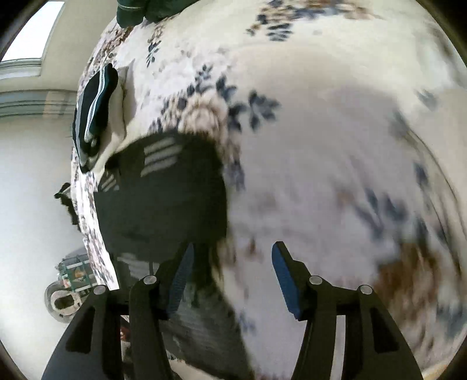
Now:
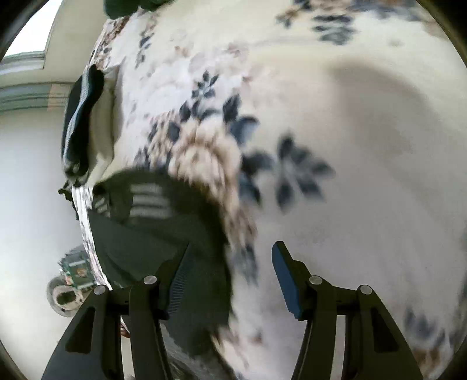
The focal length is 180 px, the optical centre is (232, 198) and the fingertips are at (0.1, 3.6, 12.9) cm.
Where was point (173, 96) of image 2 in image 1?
[181, 82]
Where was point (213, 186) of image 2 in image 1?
[211, 130]
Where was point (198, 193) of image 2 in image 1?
[201, 138]
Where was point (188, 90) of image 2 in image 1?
[192, 77]
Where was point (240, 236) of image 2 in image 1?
[230, 156]
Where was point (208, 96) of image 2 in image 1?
[206, 78]
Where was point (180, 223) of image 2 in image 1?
[187, 161]
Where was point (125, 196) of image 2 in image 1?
[134, 164]
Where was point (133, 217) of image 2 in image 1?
[144, 176]
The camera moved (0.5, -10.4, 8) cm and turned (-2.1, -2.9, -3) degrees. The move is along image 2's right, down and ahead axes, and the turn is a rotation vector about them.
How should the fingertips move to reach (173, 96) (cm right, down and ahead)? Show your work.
In image 1: (181, 82)
Lens distortion: too large to triangulate
Estimated depth ≈ 19.4 cm
Right of the camera ≈ -7.5 cm
Down from the camera ≈ -13.0 cm
Offset = (right, down, depth) - fingertips = (-7.5, -13.0, 19.4) - (0.1, 3.6, 12.9) = (-7.6, -16.6, 6.5) cm
Between the fingers? no
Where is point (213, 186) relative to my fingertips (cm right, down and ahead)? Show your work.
In image 1: (211, 130)
Lens distortion: too large to triangulate
Estimated depth ≈ 17.7 cm
Right of the camera = (x - centre x) × depth / focal length = (213 - 232) × 17.7 / 180 = -1.9 cm
Down from the camera = (y - centre y) × depth / focal length = (186 - 198) × 17.7 / 180 = -1.2 cm
Offset = (right, down, depth) - fingertips = (-1.9, -1.2, 17.7) - (0.1, 3.6, 12.9) = (-2.0, -4.8, 4.8) cm
Between the fingers? no
